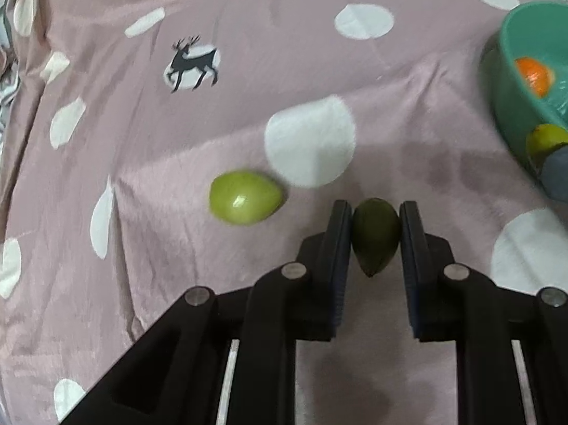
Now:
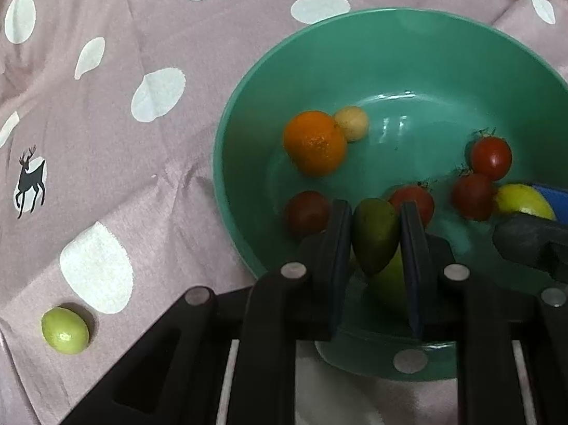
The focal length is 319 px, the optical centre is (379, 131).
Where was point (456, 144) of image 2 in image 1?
out of view
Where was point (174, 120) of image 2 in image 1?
[389, 43]
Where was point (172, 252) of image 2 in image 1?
[413, 133]
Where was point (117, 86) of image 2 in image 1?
[313, 6]
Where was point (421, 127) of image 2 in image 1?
out of view
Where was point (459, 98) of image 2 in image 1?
out of view
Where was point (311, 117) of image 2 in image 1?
[531, 61]
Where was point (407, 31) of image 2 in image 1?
out of view
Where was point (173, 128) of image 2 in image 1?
[389, 49]
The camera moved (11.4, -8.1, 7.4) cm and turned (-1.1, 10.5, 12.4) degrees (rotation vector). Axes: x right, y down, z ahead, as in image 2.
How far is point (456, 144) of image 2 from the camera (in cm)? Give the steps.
Match in image 1: out of view, so can't triangulate
Depth by eye ≈ 23.5 cm
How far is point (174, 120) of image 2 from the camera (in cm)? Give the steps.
Match in image 1: (389, 43)
Lens distortion: too large to triangulate
Depth by eye ≈ 24.2 cm
